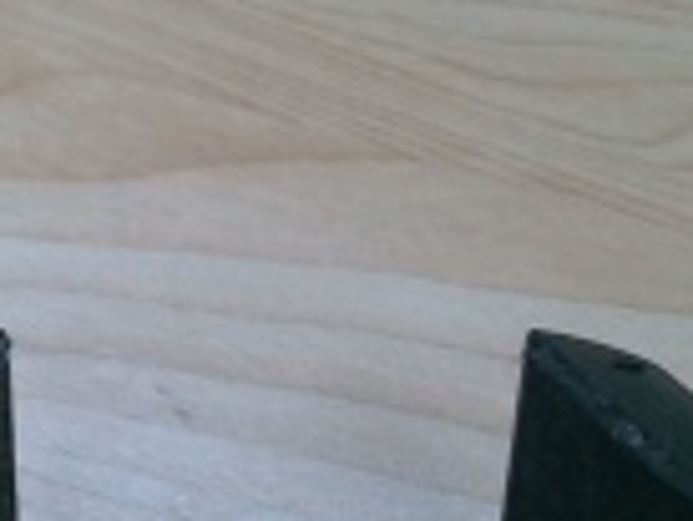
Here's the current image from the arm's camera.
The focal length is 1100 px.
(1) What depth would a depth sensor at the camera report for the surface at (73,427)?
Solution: 0.137 m.
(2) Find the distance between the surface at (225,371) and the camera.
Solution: 0.144 m.
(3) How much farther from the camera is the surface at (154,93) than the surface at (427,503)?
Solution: 0.041 m.
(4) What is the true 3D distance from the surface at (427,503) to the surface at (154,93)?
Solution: 0.081 m.
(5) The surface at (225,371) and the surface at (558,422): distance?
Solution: 0.061 m.
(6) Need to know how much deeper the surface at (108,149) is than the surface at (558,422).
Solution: 0.075 m.
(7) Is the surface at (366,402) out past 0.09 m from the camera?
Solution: Yes.
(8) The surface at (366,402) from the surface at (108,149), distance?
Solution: 0.058 m.
